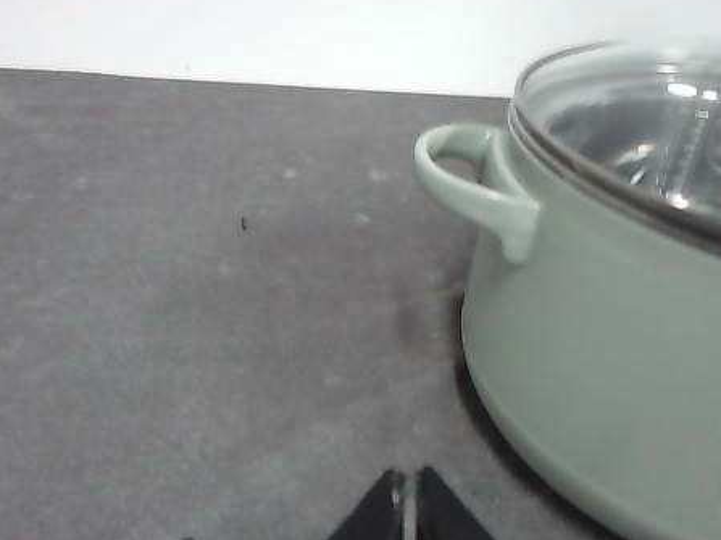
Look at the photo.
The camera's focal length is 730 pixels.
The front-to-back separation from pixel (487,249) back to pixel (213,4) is 400 millimetres.
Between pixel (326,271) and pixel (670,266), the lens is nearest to pixel (670,266).
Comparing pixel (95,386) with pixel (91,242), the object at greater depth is pixel (91,242).
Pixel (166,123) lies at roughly 626 millimetres from the camera.
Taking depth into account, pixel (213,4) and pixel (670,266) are 577 millimetres apart.
